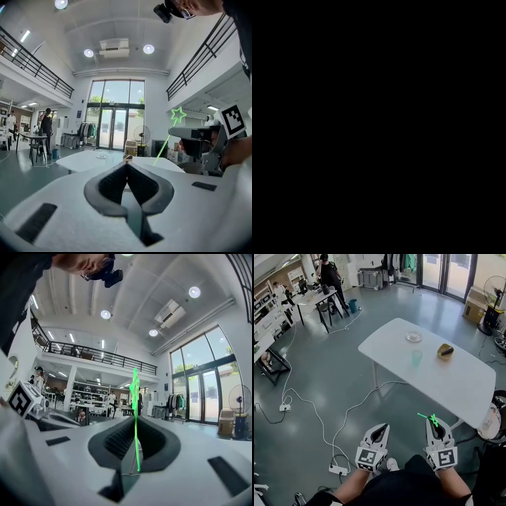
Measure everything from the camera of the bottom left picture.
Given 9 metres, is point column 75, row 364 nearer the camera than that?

yep

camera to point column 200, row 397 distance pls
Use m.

2.539 metres

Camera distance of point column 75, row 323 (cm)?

384.6 centimetres

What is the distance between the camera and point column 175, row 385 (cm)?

412.8 centimetres

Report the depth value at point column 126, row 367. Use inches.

193.1 inches

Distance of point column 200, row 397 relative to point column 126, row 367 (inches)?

180.4 inches

